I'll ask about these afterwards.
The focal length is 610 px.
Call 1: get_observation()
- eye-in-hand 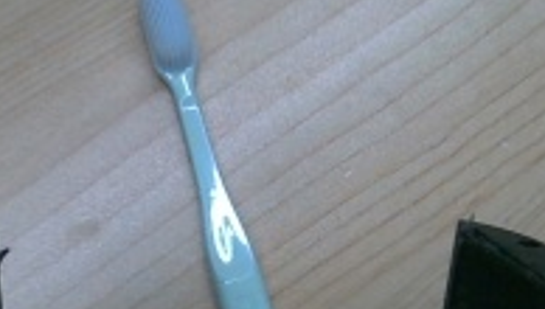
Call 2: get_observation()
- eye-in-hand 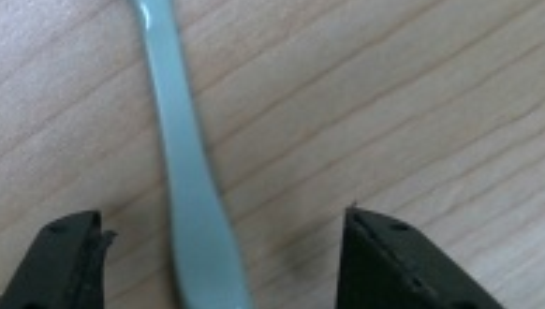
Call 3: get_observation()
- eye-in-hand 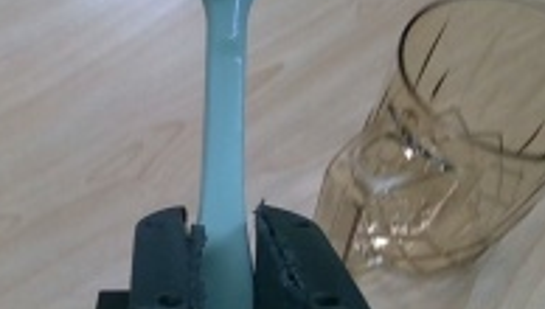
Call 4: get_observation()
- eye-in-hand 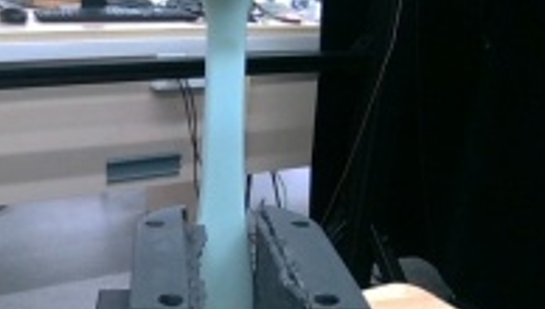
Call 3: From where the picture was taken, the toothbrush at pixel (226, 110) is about 11 cm away.
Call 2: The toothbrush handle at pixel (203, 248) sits 11 cm from the camera.
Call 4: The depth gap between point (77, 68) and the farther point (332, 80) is 43 cm.
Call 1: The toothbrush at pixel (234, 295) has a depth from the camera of 15 cm.
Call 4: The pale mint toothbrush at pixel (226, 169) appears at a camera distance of 11 cm.
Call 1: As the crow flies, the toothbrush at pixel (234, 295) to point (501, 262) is 8 cm.
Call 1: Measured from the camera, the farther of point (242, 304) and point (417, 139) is point (417, 139).
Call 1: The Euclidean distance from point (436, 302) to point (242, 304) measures 5 cm.
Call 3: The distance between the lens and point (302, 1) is 40 cm.
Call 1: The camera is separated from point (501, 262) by 9 cm.
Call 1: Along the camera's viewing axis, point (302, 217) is 17 cm out.
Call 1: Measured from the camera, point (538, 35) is 19 cm away.
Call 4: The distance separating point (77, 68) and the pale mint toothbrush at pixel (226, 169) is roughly 106 cm.
